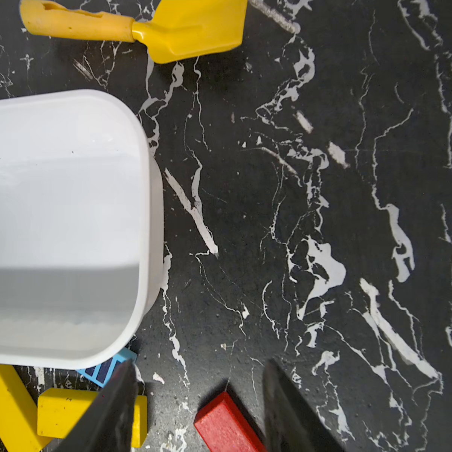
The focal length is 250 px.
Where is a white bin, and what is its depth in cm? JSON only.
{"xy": [147, 195], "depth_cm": 15.0}
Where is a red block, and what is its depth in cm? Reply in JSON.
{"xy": [224, 427], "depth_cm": 18.0}
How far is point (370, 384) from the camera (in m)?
0.178
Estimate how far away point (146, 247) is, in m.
0.148
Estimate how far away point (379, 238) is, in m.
0.184
